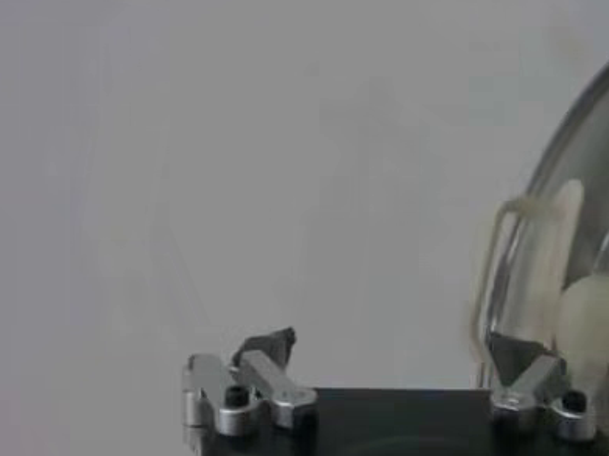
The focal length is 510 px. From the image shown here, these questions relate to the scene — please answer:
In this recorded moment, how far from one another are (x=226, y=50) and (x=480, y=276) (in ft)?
1.277

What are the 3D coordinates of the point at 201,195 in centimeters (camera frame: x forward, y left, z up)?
(58.5, 11.1, 3.7)

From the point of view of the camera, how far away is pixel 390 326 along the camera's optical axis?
56.3 centimetres

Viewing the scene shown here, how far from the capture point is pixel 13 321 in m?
0.575

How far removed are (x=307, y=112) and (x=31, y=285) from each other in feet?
1.138

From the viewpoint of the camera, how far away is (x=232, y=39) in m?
0.600

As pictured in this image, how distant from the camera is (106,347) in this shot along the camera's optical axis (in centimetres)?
56.9

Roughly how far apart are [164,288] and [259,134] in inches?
7.78

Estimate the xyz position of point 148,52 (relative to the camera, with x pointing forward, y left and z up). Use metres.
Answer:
(0.599, 0.173, 0.199)

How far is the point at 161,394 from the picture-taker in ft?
1.842

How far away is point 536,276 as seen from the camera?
38.0 cm

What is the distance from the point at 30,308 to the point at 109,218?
12.1 cm

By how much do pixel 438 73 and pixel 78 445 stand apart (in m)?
0.560

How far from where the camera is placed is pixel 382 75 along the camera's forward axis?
0.592 m

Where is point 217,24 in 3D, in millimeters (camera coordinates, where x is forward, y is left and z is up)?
(602, 99, 235)

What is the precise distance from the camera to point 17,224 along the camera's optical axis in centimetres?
58.5

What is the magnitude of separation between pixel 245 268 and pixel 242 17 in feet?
0.948

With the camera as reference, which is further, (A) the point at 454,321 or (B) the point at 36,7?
(B) the point at 36,7

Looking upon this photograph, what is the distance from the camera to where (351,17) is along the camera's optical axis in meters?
0.600
